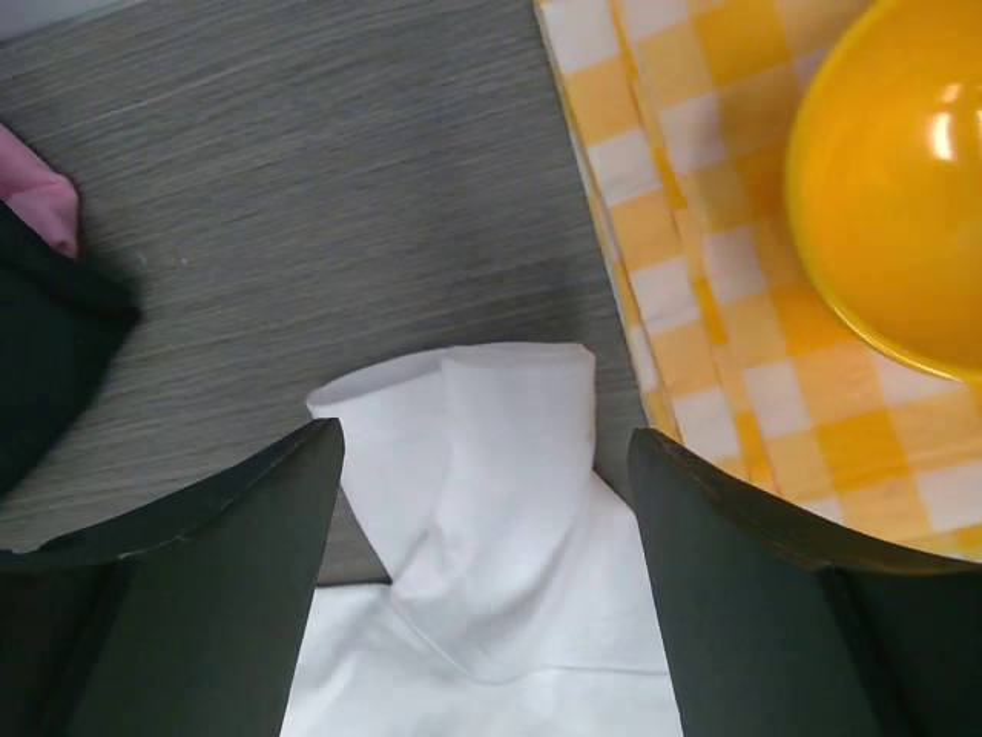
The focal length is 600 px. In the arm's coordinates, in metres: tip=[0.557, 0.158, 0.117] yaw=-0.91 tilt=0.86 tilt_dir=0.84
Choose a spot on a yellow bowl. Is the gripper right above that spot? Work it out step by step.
Yellow bowl: at (884, 154)
Where the gripper would land: (522, 412)
Offset right in the image ≈ 0.113 m
Offset up in the image ≈ 0.083 m
Image right, in the arm's axes = (cos(yaw), sin(yaw)) = (cos(-0.91), sin(-0.91)) = (0.614, -0.790)
Image up, in the arm's axes = (-sin(yaw), cos(yaw)) = (0.790, 0.614)
Move = offset right × image right + offset up × image up = 0.113 × (0.614, -0.790) + 0.083 × (0.790, 0.614) = (0.135, -0.038) m
New position = tip + move = (0.557, 0.158) + (0.135, -0.038) = (0.692, 0.120) m
Distance to move = √(0.135² + (-0.038)²) = 0.140 m
Lined up (within 0.02 m)? 0.140 ≥ 0.02, so no
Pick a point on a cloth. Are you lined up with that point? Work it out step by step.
Cloth: at (513, 625)
Where the gripper would land: (522, 412)
Offset right in the image ≈ -0.005 m
Offset up in the image ≈ -0.085 m
Image right, in the arm's axes = (cos(yaw), sin(yaw)) = (cos(-0.91), sin(-0.91)) = (0.614, -0.790)
Image up, in the arm's axes = (-sin(yaw), cos(yaw)) = (0.790, 0.614)
Move = offset right × image right + offset up × image up = -0.005 × (0.614, -0.790) + (-0.085) × (0.790, 0.614) = (-0.070, -0.048) m
New position = tip + move = (0.557, 0.158) + (-0.070, -0.048) = (0.487, 0.110) m
Distance to move = √((-0.070)² + (-0.048)²) = 0.085 m
Lined up (within 0.02 m)? 0.085 ≥ 0.02, so no
